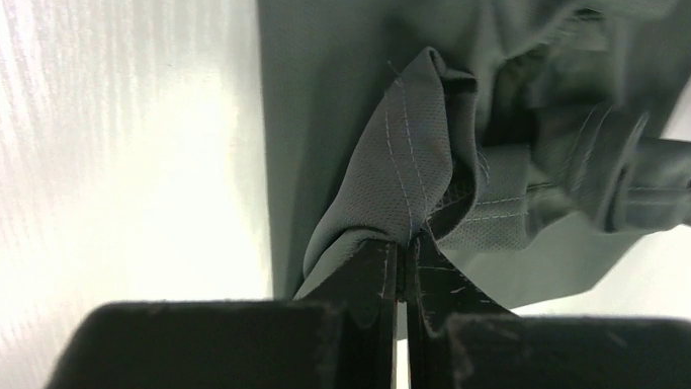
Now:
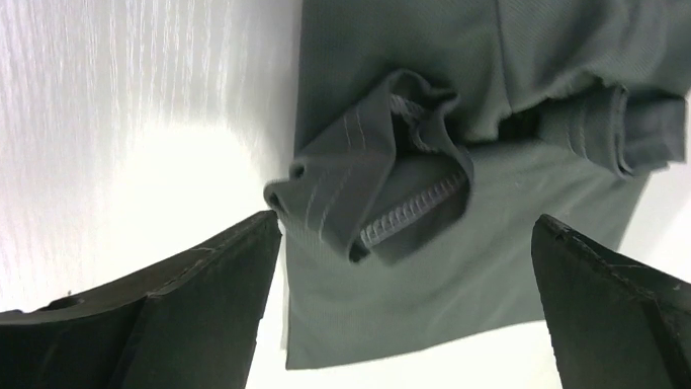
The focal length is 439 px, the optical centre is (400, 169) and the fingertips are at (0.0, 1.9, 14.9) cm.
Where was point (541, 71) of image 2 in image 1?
[537, 9]
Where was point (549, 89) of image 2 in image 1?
[547, 28]
